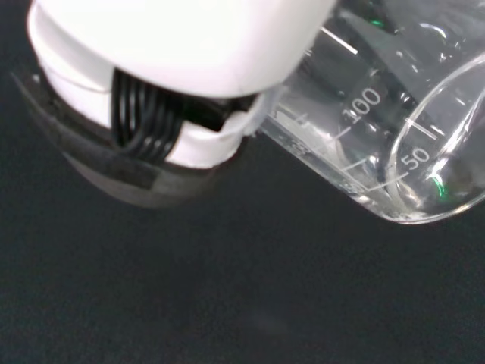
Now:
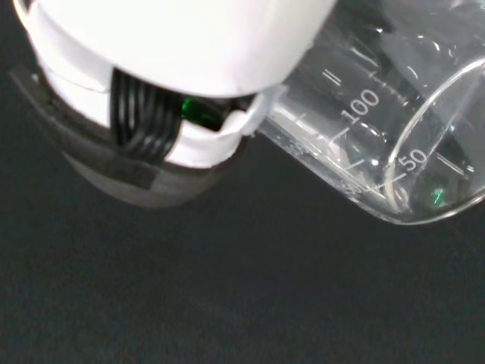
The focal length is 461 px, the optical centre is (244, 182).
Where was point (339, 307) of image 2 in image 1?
[369, 335]
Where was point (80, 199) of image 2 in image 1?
[111, 223]
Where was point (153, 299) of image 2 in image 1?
[177, 322]
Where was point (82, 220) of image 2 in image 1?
[113, 243]
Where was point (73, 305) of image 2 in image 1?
[102, 326]
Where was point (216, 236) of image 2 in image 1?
[239, 259]
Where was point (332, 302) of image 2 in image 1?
[362, 330]
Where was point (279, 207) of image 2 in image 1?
[303, 229]
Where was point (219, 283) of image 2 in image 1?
[242, 307]
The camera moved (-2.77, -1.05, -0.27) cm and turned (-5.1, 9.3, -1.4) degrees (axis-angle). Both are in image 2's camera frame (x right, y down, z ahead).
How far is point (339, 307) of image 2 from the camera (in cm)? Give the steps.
Match in image 1: (369, 335)
Lens distortion: small
With the camera's turn undone = (369, 335) rotated by (5.1, -9.3, 1.4) degrees = (286, 289)
Shift in x = 286 - 339 = -53 px
Pixels from centre = 286 - 244 = 42 px
Depth = (focal length * move right - pixels from centre * move ahead) / shift = (461 * (-2.77) - 42 * (-0.27)) / (-53) = (-1276.97 - (-11.34)) / (-53) = -1265.63 / (-53) = 23.9 cm
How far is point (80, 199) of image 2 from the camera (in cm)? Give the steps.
Match in image 1: (111, 223)
Lens distortion: small
With the camera's turn undone = (111, 223) rotated by (5.1, -9.3, 1.4) degrees = (25, 179)
Shift in x = 25 - 80 = -55 px
Pixels from centre = 25 - 244 = -219 px
Depth = (focal length * move right - pixels from centre * move ahead) / shift = (461 * (-2.77) - (-219) * (-0.27)) / (-55) = (-1276.97 - 59.13) / (-55) = -1336.1 / (-55) = 24.3 cm
